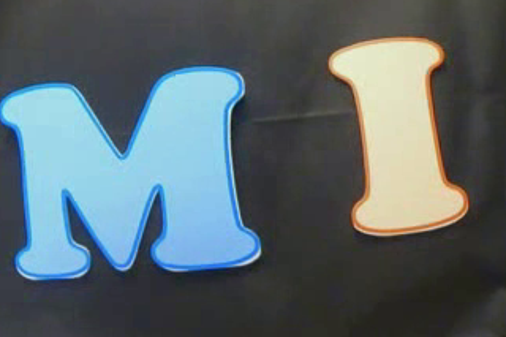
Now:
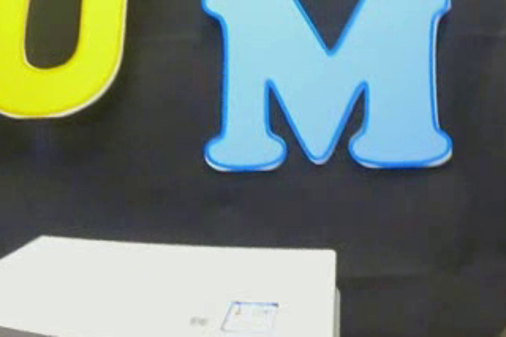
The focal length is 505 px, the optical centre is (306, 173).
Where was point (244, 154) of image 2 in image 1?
[50, 263]
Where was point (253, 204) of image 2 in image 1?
[69, 310]
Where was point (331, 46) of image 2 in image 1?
[122, 149]
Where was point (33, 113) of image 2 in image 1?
out of view
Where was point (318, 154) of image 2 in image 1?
[121, 261]
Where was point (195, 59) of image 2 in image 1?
[1, 169]
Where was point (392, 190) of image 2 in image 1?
[208, 290]
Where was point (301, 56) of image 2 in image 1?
[93, 162]
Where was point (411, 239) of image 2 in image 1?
out of view
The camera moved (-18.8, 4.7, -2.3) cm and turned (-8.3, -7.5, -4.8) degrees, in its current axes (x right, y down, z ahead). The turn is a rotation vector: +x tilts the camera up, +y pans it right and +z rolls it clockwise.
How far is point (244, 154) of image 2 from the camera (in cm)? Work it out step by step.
In image 1: (50, 263)
Lens distortion: too large to triangulate
Depth ≈ 70.0 cm
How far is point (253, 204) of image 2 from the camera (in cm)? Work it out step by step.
In image 1: (69, 310)
Lens distortion: too large to triangulate
Depth ≈ 70.9 cm
